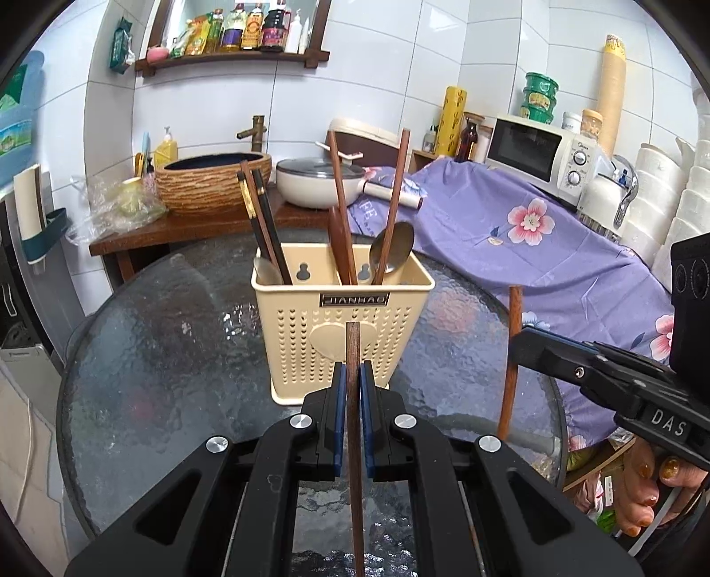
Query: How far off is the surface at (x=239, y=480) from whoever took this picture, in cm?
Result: 6.3 cm.
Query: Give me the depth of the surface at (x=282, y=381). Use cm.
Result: 25.3 cm.
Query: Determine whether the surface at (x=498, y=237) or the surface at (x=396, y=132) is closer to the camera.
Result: The surface at (x=498, y=237).
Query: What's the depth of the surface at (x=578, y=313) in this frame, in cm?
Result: 52.5 cm.
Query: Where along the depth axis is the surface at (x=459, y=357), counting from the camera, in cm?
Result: 37.0 cm.
